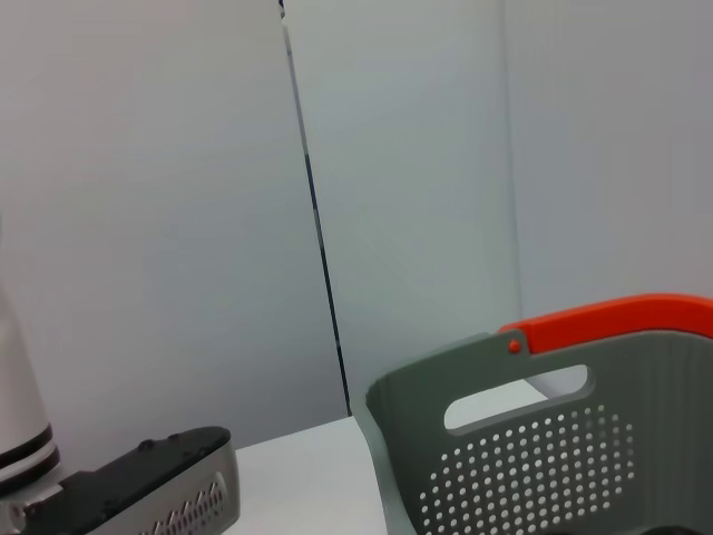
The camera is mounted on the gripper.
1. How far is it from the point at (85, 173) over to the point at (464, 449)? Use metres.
About 0.452 metres.
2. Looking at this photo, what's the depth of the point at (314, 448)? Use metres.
About 0.701 metres.
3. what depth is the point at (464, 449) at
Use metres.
About 0.466 metres.
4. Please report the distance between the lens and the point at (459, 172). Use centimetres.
About 76.0 centimetres.
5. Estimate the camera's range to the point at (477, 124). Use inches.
About 29.4 inches.
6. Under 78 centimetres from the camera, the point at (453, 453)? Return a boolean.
True
